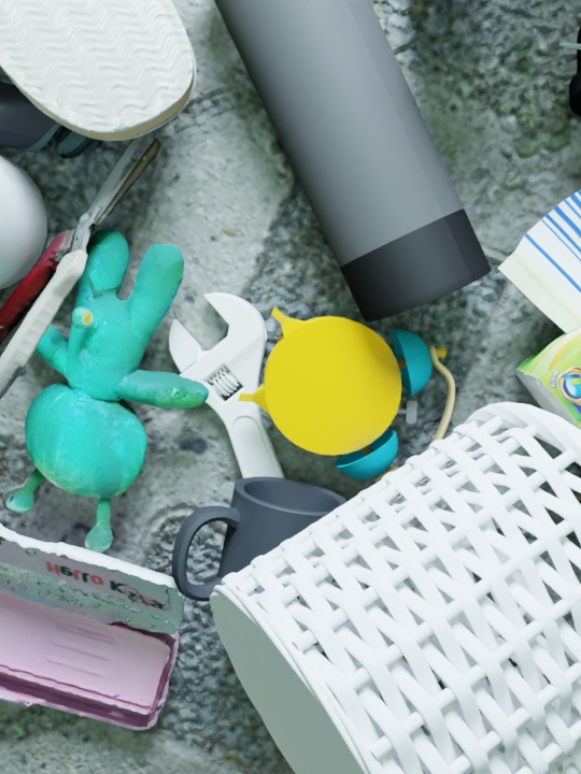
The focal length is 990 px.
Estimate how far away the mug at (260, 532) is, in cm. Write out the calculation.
Edge pixels: (179, 590), (324, 488)
Physical span ≈ 10.7 cm
Span in the image = √((324 - 179)² + (590 - 488)²) = 177 px
Distance from the camera = focal length · physical span / span in the image = 990 · 10.7 / 177 = 59.8 cm
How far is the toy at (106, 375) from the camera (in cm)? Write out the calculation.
Edge pixels: (166, 244), (23, 513)
Physical span ≈ 18.8 cm
Span in the image = √((166 - 23)² + (513 - 244)²) = 305 px
Distance from the camera = focal length · physical span / span in the image = 990 · 18.8 / 305 = 61.0 cm
